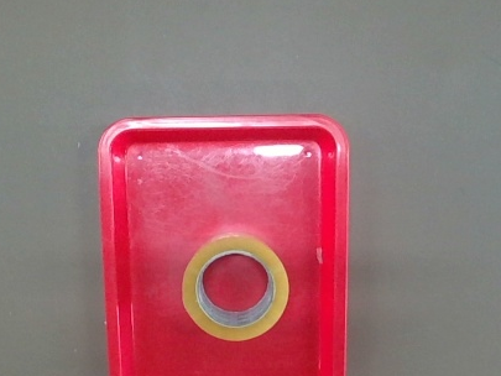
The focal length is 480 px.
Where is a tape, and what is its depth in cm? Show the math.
Pixel: (233, 325)
Endpoints: (183, 288), (288, 288)
Size in pixels = 288 − 183 = 105 px
Actual size ≈ 11.0 cm
Depth = focal length × actual size ÷ size in pixels = 480 × 11.0 ÷ 105 = 50.3 cm
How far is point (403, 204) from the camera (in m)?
0.541
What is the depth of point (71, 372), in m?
0.570
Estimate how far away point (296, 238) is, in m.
0.547
